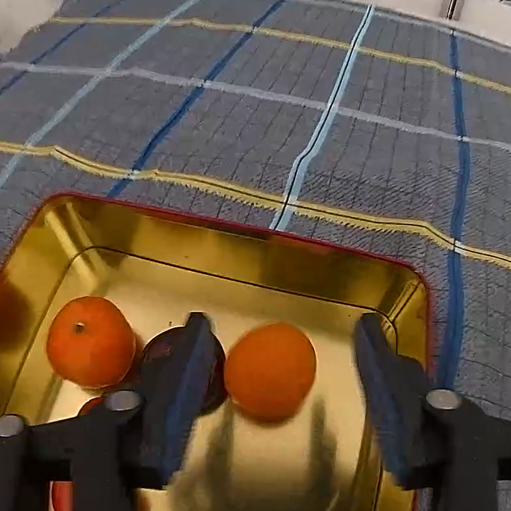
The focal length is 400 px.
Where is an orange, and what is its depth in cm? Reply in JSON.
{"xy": [269, 370], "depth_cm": 15.2}
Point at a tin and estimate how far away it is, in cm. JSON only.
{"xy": [222, 228], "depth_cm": 16.3}
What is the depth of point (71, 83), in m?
0.310
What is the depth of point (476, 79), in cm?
34.6
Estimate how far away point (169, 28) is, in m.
0.375
